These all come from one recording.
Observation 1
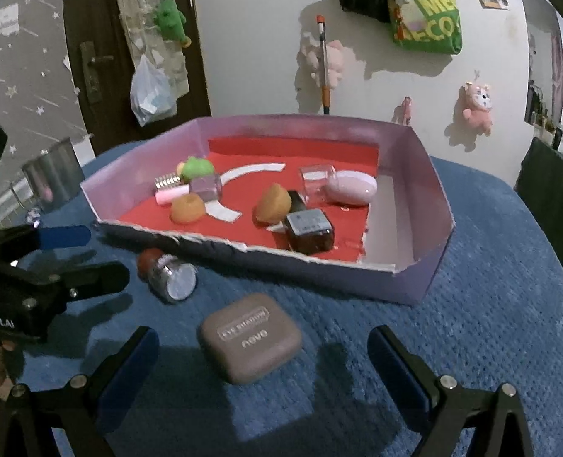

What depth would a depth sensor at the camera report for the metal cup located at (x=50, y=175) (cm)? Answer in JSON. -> {"answer_cm": 30.5}
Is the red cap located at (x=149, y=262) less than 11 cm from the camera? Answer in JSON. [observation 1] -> {"answer": false}
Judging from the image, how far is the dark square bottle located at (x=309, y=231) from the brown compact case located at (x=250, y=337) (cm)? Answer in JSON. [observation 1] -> {"answer_cm": 9.0}
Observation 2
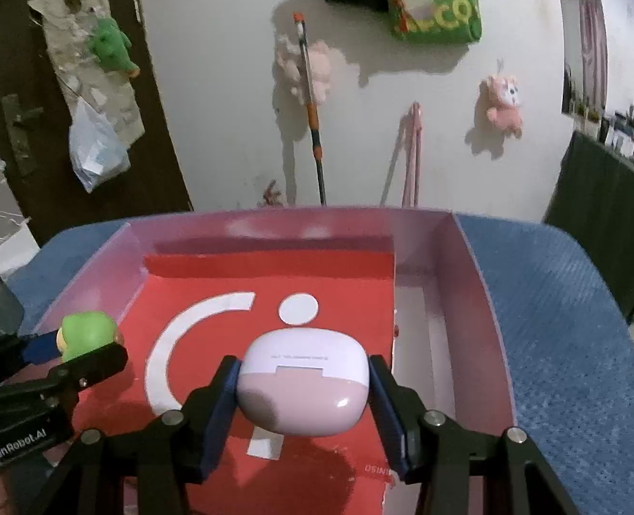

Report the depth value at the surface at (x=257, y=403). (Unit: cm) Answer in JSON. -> {"answer_cm": 9.3}
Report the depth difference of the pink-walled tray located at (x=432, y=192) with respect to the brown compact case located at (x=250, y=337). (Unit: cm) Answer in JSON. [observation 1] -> {"answer_cm": 3.9}
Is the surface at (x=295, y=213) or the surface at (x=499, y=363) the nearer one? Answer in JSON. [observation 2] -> {"answer": "surface at (x=499, y=363)"}
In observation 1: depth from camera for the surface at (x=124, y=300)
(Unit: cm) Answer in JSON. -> {"answer_cm": 16.7}
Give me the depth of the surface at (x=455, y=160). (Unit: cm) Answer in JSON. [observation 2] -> {"answer_cm": 108.6}
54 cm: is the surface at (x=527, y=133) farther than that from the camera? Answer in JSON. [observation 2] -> {"answer": true}
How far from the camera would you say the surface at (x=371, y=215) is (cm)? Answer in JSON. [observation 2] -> {"answer_cm": 22.6}
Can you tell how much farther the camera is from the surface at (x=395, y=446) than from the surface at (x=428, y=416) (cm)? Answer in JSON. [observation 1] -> {"answer_cm": 2.9}
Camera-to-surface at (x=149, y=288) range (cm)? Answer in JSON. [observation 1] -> {"answer_cm": 17.6}
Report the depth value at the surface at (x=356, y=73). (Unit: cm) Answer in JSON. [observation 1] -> {"answer_cm": 101.2}
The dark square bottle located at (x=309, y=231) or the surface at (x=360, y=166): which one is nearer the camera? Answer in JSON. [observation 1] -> {"answer": "dark square bottle located at (x=309, y=231)"}
